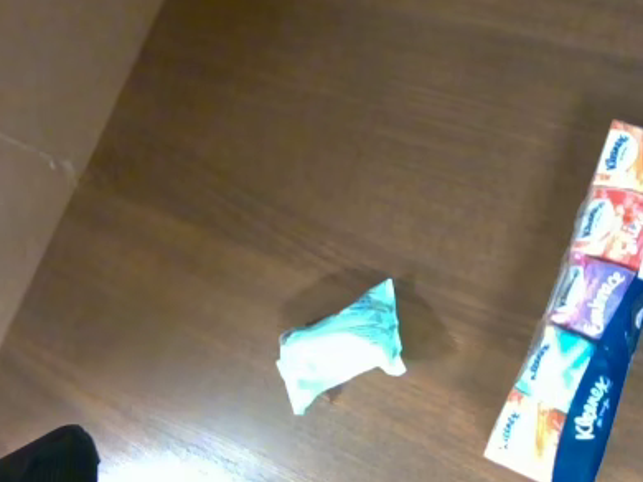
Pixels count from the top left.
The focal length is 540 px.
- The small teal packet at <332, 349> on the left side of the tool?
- yes
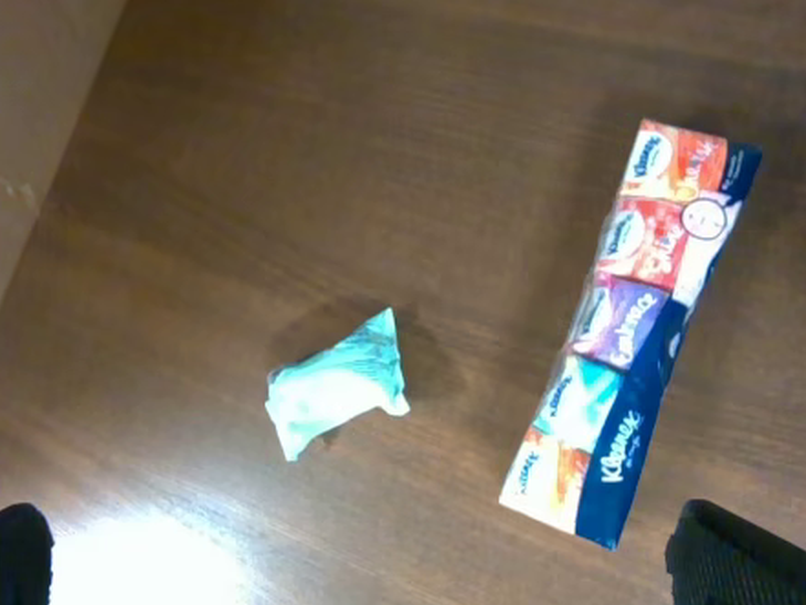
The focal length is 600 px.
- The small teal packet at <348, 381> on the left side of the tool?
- yes
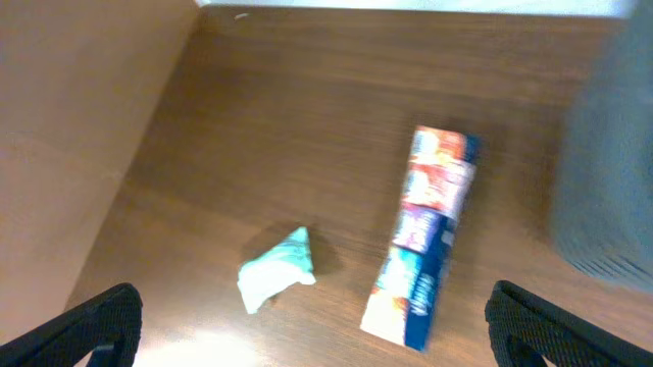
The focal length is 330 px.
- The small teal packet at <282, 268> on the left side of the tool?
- yes
